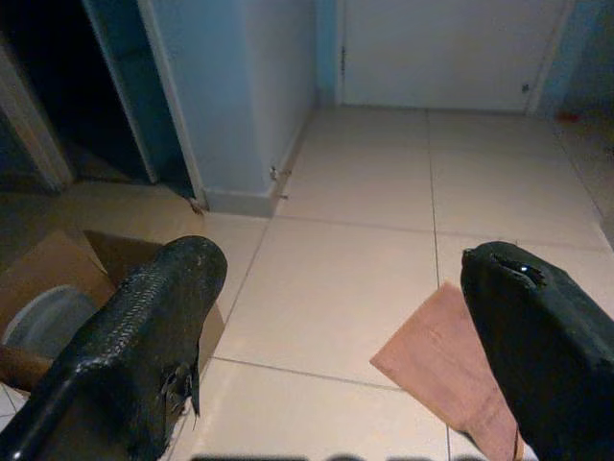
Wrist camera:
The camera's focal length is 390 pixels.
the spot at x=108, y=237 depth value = 87.4 cm
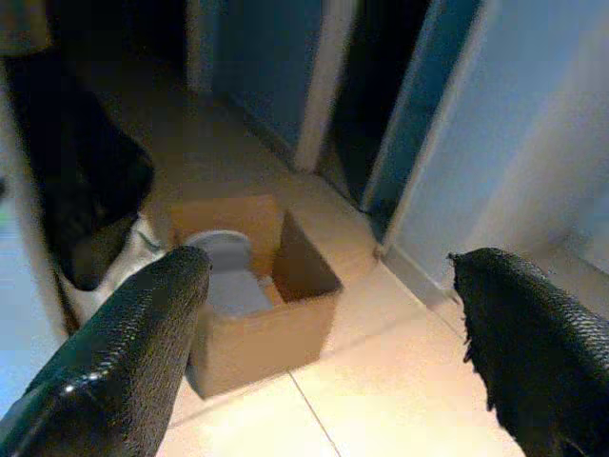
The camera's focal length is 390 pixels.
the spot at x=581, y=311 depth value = 6.7 cm
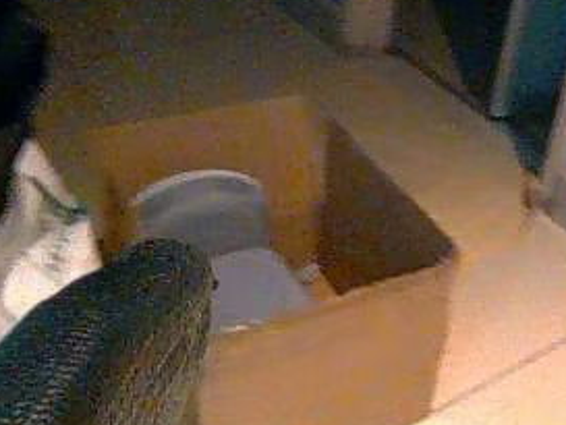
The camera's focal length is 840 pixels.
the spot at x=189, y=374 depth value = 10.1 cm
